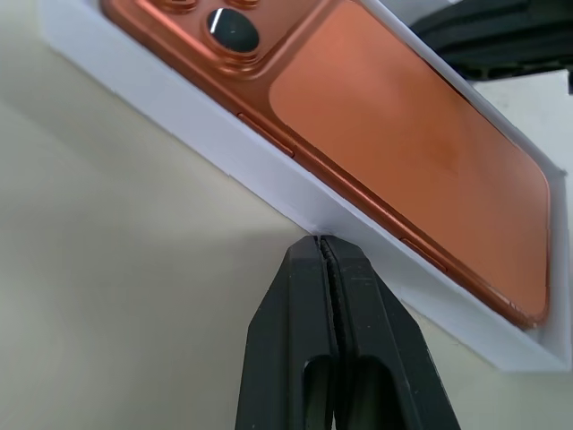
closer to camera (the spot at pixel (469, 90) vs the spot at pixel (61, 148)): The spot at pixel (61, 148)
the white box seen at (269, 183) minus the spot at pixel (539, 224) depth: -3.6 cm
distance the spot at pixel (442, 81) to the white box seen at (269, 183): 8.5 cm
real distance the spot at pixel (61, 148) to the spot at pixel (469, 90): 13.9 cm
